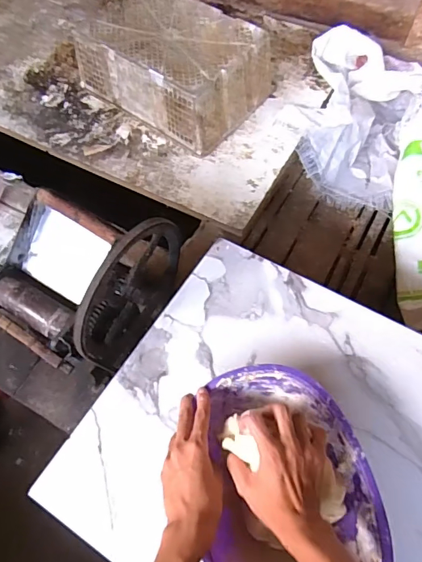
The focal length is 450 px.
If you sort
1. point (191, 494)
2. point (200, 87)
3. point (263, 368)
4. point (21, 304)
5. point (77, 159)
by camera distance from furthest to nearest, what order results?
point (77, 159) → point (200, 87) → point (21, 304) → point (263, 368) → point (191, 494)

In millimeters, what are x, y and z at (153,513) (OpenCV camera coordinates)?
(-77, 308, 589)

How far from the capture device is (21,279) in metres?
0.78

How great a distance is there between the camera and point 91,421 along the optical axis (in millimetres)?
651

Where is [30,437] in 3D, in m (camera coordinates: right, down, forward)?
(-0.580, 0.504, 1.439)

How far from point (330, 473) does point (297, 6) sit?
57.91 inches

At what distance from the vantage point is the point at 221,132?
1.23m

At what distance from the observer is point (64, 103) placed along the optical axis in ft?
4.37

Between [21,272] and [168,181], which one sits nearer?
[21,272]

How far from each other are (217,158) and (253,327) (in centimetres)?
62.5

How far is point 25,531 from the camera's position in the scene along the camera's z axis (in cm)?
133.4

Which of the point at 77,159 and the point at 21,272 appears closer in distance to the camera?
the point at 21,272

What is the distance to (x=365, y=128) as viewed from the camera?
1359 millimetres

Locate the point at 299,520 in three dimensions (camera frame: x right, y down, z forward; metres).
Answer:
(0.092, 0.249, 0.464)

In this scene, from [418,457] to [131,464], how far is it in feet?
1.29

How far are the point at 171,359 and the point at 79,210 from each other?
28.0 cm

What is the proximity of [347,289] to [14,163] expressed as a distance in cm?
95.8

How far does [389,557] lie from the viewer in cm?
49.3

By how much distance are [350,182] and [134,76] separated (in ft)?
2.23

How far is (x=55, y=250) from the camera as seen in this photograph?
0.82m

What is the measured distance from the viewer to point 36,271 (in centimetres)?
80.5

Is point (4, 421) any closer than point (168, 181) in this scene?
No

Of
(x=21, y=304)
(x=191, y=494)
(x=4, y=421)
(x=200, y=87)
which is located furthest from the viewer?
(x=4, y=421)
